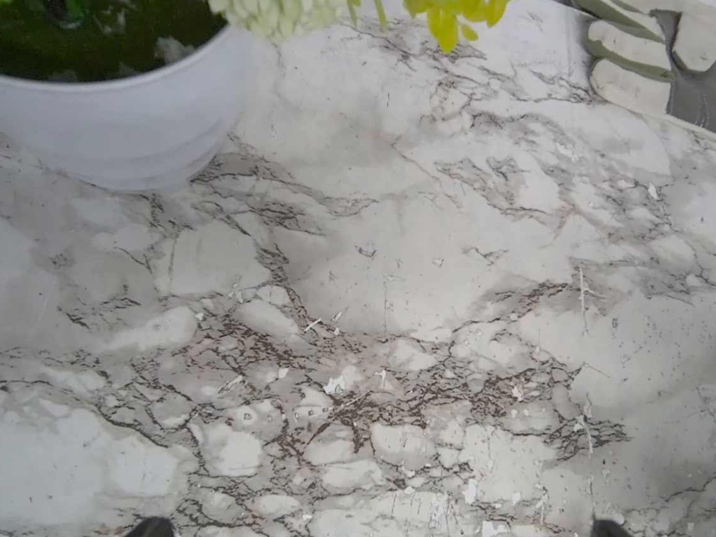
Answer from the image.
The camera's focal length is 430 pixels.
For point column 597, row 187 and point column 250, row 343, how much farther from the camera is the first? (Unit: millimeters)
roughly 93 mm

For point column 561, row 43 and point column 295, row 518, how much farther from the camera is the first? (Unit: millimeters)
roughly 137 mm

For point column 71, row 217 and point column 191, row 99, how much farther from the camera is the first? (Unit: millimeters)
roughly 73 mm

